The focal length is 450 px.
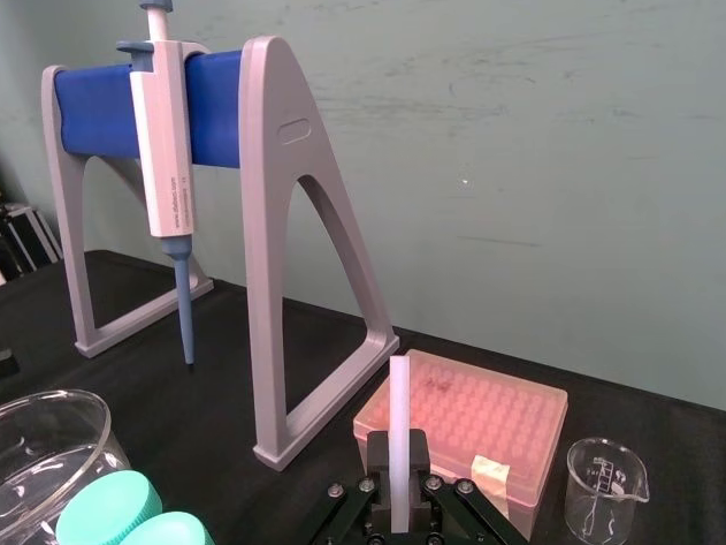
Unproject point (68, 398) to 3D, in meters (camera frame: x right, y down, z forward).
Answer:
(-0.159, 0.068, 0.243)

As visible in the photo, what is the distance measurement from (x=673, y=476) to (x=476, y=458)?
0.467 feet

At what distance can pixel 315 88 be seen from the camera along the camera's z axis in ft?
2.32

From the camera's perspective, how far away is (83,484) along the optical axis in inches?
7.78

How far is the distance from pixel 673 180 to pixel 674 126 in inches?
2.40

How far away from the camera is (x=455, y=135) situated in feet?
2.04

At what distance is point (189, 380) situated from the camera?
1.402 feet

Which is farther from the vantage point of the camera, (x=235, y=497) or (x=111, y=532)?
(x=235, y=497)

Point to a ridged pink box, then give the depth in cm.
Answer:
(480, 424), 27.7 cm

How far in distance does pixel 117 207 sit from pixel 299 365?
3.407 feet

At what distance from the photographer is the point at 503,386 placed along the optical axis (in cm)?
30.1

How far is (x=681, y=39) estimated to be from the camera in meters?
0.45

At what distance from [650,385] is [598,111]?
397 millimetres

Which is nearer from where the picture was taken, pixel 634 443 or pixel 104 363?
pixel 634 443

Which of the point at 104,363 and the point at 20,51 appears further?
the point at 20,51

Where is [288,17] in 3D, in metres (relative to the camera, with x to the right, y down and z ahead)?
(-0.110, -0.376, 0.673)

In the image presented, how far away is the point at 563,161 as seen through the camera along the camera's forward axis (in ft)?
1.85

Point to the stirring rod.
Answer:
[399,400]

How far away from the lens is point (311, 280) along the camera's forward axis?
3.019ft
